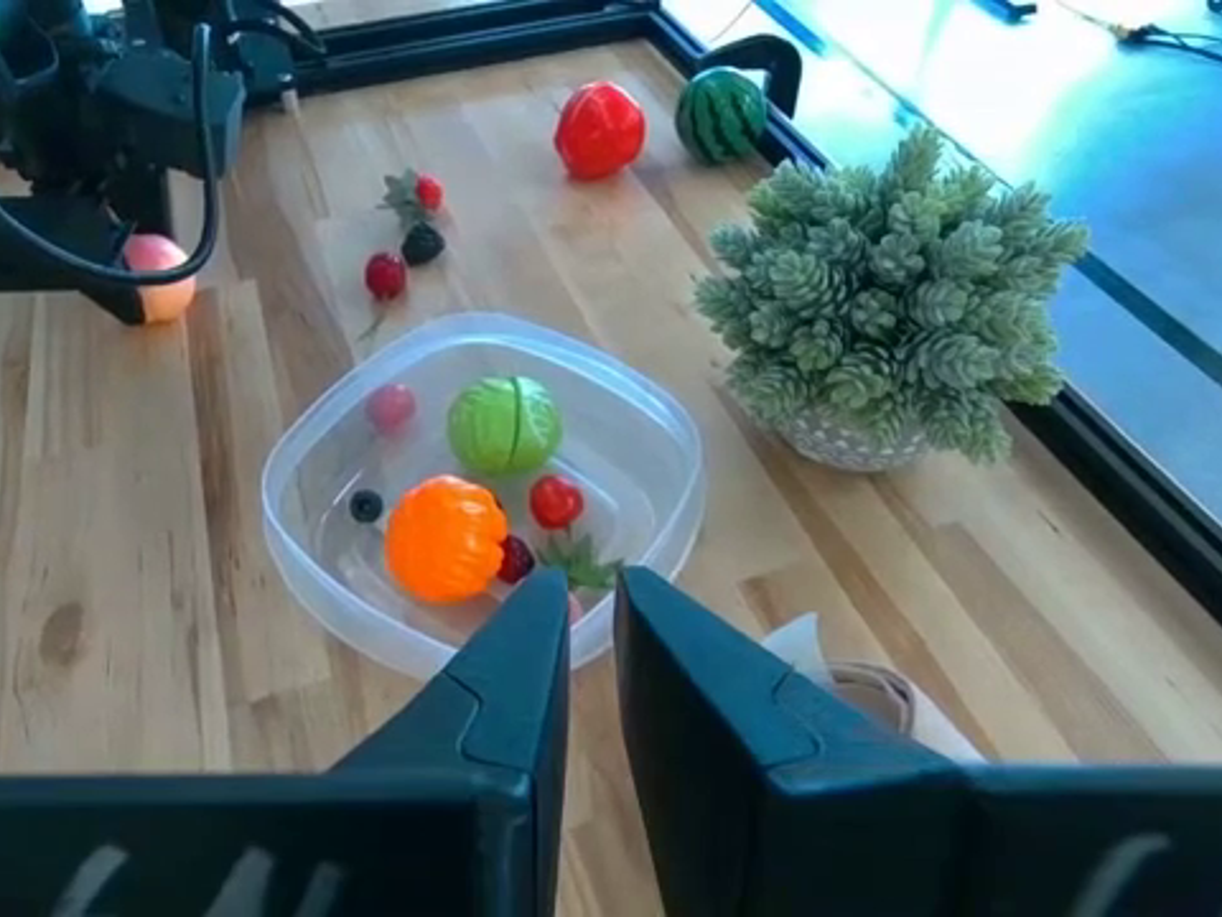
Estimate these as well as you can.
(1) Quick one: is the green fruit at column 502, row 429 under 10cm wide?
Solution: yes
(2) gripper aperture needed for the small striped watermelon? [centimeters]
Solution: 6.4cm or so.
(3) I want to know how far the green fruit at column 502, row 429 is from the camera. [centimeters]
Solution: Approximately 39.7cm.
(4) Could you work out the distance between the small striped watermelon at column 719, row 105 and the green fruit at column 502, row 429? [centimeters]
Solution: Around 36.9cm, point to point.
